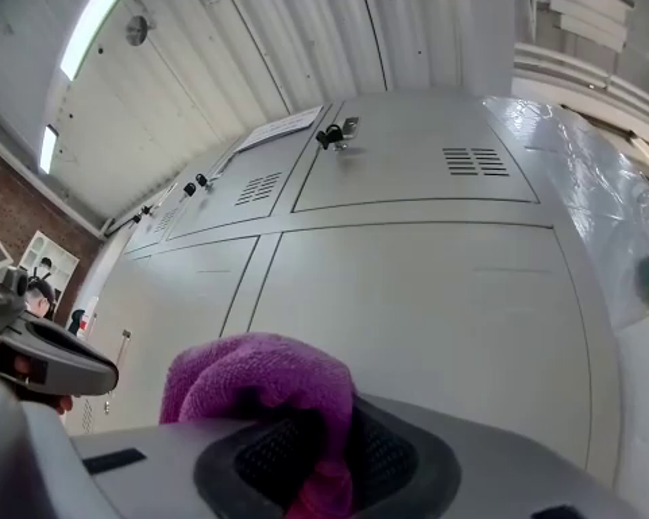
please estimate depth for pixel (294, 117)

48 centimeters

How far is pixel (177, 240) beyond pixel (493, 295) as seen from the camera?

20 centimeters

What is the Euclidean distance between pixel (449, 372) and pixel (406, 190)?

17 centimeters

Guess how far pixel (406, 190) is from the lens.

19 centimeters

